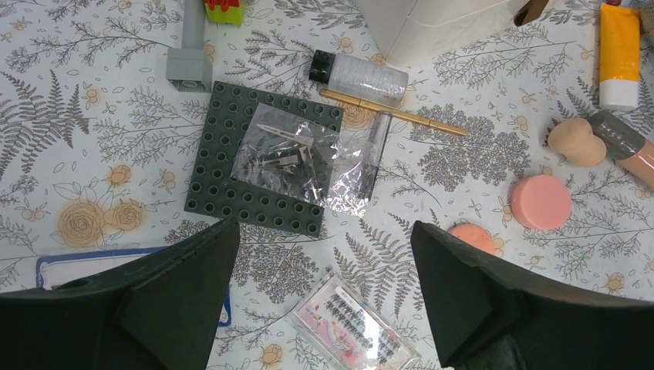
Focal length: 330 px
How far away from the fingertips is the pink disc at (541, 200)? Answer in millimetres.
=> The pink disc at (541, 200) is located 276 millimetres from the end effector's fingertips.
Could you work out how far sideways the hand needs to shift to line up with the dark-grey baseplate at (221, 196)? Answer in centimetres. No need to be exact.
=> For the fingers to line up with the dark-grey baseplate at (221, 196), the hand should shift 10 centimetres left.
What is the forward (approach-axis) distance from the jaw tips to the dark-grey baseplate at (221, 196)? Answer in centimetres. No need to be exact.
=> Counting only the direction the gripper points, the dark-grey baseplate at (221, 196) is ahead of the jaw tips by 11 centimetres.
